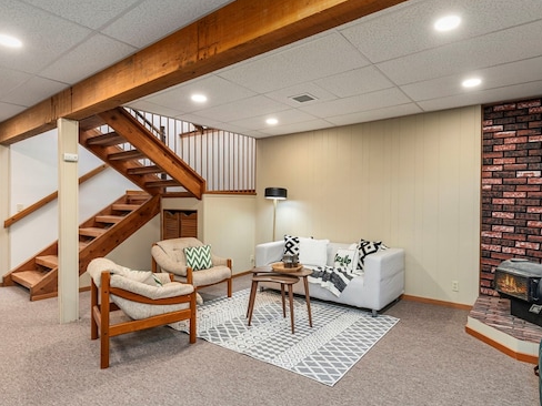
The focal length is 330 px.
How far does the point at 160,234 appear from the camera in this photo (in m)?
6.24

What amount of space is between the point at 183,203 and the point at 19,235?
2666mm

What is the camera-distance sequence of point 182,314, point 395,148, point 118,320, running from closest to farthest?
point 182,314
point 118,320
point 395,148

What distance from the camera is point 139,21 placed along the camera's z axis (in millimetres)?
2267

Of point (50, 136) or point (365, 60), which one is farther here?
point (50, 136)

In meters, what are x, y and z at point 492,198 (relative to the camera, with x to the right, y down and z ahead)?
(2.69, -0.06, 3.84)

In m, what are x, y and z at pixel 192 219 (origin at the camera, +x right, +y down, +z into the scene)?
(-1.32, 0.27, 5.75)

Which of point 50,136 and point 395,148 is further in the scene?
point 50,136

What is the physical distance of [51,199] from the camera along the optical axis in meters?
5.84

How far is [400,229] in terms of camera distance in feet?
14.7

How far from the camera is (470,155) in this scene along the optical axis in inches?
155

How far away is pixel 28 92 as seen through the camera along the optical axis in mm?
3831

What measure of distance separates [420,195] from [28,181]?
20.5 ft

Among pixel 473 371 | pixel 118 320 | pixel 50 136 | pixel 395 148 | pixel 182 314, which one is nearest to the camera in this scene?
pixel 473 371

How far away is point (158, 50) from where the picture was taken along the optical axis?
2.59 meters

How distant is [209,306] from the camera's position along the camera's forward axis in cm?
425

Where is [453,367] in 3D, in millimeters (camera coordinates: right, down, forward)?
(1492, 1342, 2608)

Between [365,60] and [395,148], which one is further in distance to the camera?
[395,148]

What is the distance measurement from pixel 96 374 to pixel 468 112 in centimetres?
471

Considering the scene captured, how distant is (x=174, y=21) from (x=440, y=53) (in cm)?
200

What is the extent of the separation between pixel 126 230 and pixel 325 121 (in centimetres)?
375

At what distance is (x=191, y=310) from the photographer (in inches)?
126

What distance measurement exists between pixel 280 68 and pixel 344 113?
1.69m
